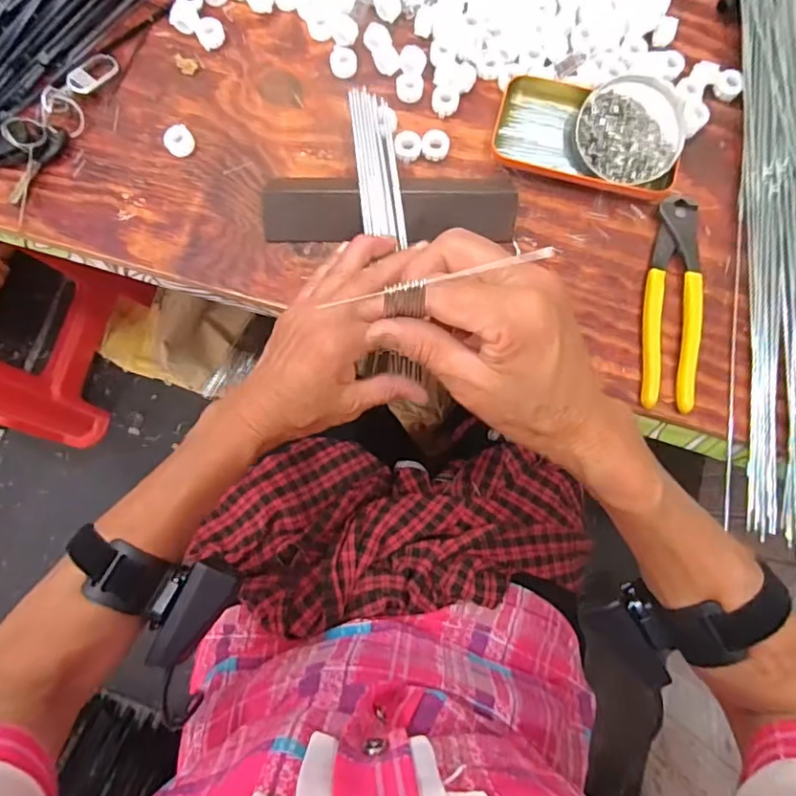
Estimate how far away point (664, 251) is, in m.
0.421
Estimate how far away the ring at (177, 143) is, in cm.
44.9
